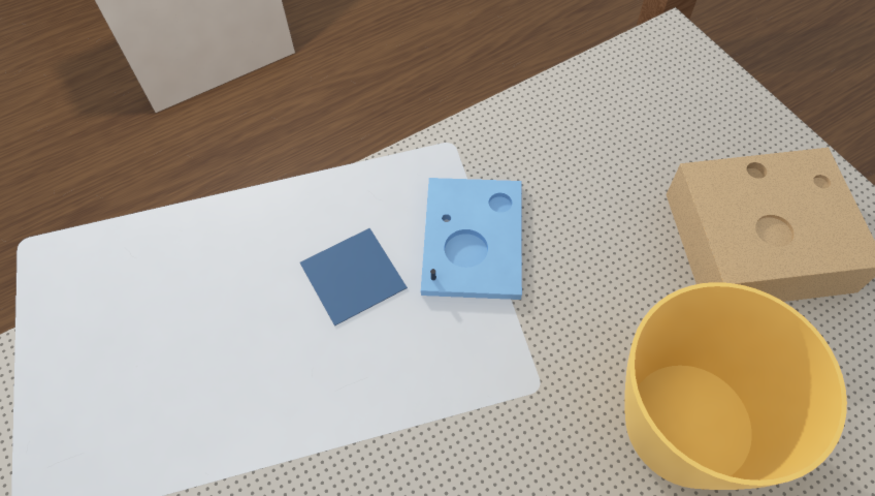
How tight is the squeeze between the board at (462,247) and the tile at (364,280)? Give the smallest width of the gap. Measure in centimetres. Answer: 1.7
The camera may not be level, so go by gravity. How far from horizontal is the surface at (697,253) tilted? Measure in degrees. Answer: 90
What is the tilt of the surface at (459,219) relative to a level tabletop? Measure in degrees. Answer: 0
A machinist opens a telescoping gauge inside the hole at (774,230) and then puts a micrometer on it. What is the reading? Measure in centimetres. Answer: 4.3
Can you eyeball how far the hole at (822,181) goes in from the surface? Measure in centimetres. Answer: 0.6
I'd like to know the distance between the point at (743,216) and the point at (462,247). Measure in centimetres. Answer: 33.1
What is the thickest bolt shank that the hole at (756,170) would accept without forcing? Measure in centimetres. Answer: 2.4
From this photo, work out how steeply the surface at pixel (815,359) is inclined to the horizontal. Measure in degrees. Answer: 83
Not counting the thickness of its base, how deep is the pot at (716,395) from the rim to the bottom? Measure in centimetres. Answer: 14.5
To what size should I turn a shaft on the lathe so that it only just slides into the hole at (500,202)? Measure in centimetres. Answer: 3.0
